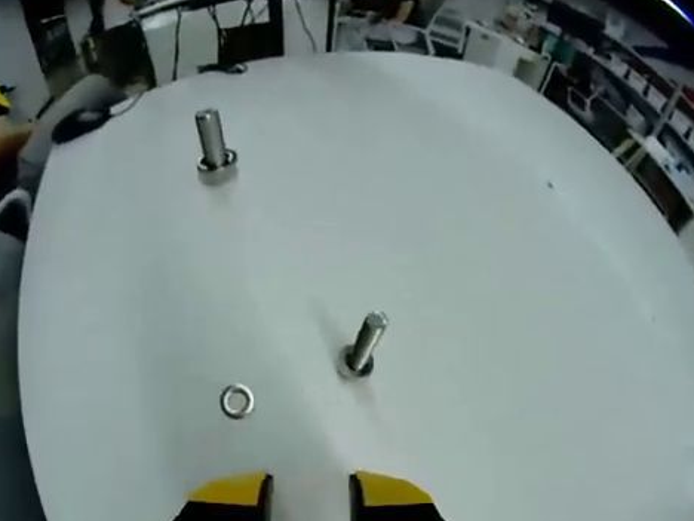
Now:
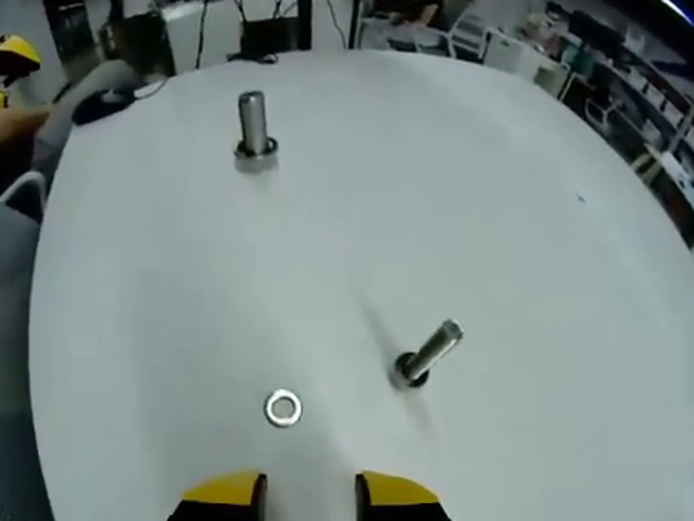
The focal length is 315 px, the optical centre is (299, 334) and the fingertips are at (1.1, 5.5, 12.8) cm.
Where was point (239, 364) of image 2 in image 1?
[202, 363]
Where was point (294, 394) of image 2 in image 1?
[247, 387]
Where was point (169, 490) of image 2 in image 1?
[156, 492]
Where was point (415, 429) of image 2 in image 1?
[365, 417]
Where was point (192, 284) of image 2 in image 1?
[160, 293]
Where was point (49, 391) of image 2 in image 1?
[39, 398]
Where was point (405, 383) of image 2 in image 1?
[352, 373]
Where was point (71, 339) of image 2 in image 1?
[57, 349]
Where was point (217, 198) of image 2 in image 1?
[181, 211]
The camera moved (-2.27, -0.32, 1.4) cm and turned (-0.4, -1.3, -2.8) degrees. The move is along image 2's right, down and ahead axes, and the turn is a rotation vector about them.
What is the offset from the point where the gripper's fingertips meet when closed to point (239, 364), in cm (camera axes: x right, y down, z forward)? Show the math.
In image 1: (202, 363)
Lens distortion: too large to triangulate
Depth by eye ~ 16.3 cm
Right of the camera = (x - centre x) * depth / focal length = (239 - 299) * 16.3 / 315 = -3.1 cm
Down from the camera = (y - centre y) * depth / focal length = (364 - 334) * 16.3 / 315 = 1.6 cm
Offset = (right, down, depth) - fingertips = (-3.1, 1.6, 16.3) - (1.1, 5.5, 12.8) = (-4.2, -3.9, 3.5) cm
Between the fingers? no
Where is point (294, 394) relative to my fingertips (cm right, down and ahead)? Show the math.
In image 1: (247, 387)
Lens distortion: small
With the camera's turn undone = (247, 387) rotated by (0.4, 1.3, 2.8) degrees = (252, 382)
Disparity in x = 252 - 294 = -42 px
Pixels from centre = 252 - 299 = -47 px
Depth = (focal length * move right - pixels from centre * move ahead) / disparity = (315 * (-2.27) - (-47) * 1.4) / (-42) = (-715.05 - (-65.8)) / (-42) = -649.25 / (-42) = 15.5 cm
Right of the camera = (x - centre x) * depth / focal length = (294 - 299) * 15.5 / 315 = -0.2 cm
Down from the camera = (y - centre y) * depth / focal length = (394 - 334) * 15.5 / 315 = 3.0 cm
Offset = (right, down, depth) - fingertips = (-0.2, 3.0, 15.5) - (1.1, 5.5, 12.8) = (-1.3, -2.5, 2.7) cm
Between the fingers? no
